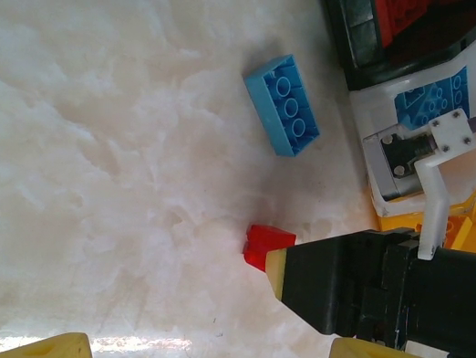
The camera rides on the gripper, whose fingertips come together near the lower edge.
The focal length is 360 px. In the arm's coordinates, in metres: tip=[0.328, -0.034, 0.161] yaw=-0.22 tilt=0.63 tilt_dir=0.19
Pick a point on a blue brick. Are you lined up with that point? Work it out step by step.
Blue brick: at (275, 89)
Where the gripper would land if it went straight down: (73, 234)
Error right in the image ≈ 0.133 m
Error up in the image ≈ 0.090 m
Image right, in the arm's axes = (cos(yaw), sin(yaw)) = (cos(-0.22), sin(-0.22)) = (0.976, -0.218)
Image up, in the arm's axes = (-sin(yaw), cos(yaw)) = (0.218, 0.976)
Move = error right * image right + error up * image up = 0.133 * (0.976, -0.218) + 0.090 * (0.218, 0.976) = (0.149, 0.059) m
New position = tip + move = (0.328, -0.034) + (0.149, 0.059) = (0.477, 0.025) m
Distance to move = sqrt(0.149^2 + 0.059^2) = 0.160 m
Lined up (within 0.02 m)? 0.160 >= 0.02, so no
